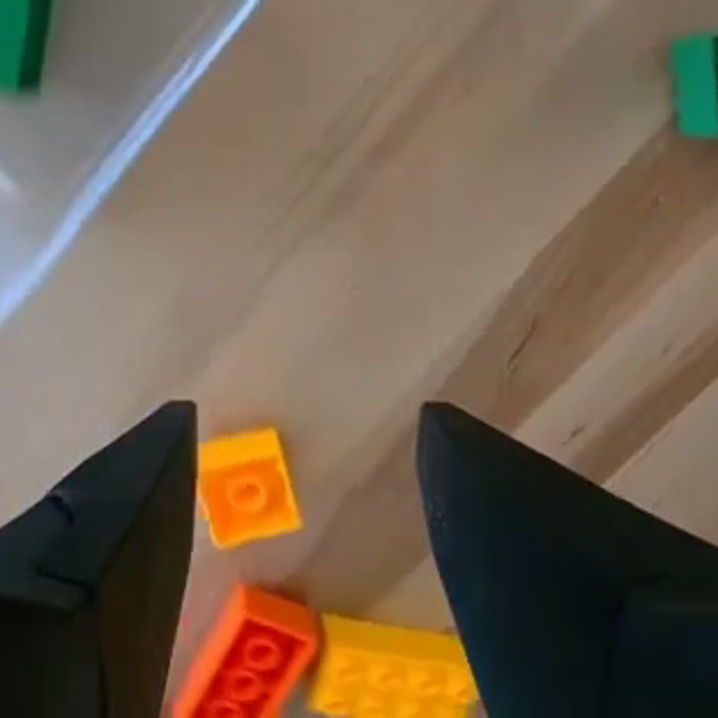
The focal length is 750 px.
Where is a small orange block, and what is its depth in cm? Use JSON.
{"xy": [247, 482], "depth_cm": 26.4}
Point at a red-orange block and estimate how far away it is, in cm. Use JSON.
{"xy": [251, 661], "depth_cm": 28.2}
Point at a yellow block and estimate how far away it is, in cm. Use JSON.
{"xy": [396, 670], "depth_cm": 29.0}
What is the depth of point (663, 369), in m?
0.280
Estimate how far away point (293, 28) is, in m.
0.241
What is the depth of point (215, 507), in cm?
26.7
